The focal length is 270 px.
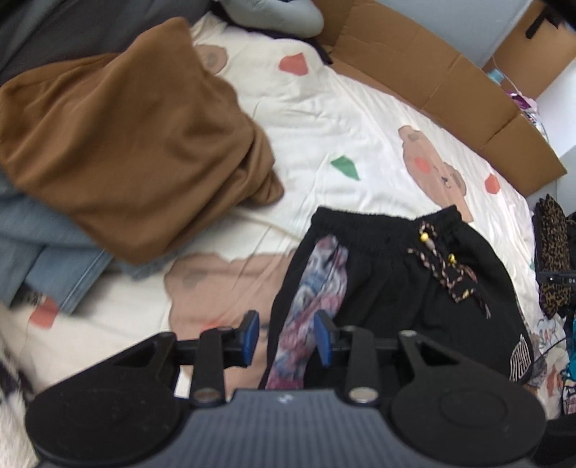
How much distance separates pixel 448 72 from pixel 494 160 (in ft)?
1.019

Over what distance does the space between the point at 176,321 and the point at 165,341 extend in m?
0.197

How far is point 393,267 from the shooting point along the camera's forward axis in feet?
1.008

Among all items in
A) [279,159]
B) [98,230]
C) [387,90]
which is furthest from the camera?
[387,90]

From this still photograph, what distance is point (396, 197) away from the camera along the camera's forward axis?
1.274 ft

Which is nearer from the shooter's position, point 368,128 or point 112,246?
point 112,246

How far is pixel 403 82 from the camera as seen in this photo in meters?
0.522

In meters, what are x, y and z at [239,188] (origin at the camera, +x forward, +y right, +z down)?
(0.266, -0.047, -0.065)

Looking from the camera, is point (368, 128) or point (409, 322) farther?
point (368, 128)

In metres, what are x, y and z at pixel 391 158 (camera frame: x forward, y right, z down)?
(0.420, 0.183, -0.163)

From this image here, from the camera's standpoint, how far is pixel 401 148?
1.429ft

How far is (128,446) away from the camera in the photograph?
0.036 metres

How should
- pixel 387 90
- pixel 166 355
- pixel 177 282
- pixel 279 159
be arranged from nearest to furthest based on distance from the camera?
pixel 166 355
pixel 177 282
pixel 279 159
pixel 387 90

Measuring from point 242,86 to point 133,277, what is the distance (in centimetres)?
32.5

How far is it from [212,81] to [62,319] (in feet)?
1.070

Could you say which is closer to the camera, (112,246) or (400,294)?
(112,246)

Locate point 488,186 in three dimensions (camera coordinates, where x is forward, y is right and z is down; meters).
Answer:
(0.530, 0.526, -0.170)

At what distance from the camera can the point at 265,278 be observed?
296mm

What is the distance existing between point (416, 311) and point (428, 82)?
562 millimetres

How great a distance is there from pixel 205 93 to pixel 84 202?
154 mm

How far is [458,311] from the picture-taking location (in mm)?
313

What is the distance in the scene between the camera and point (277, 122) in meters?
0.389

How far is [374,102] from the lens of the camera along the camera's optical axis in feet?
1.556
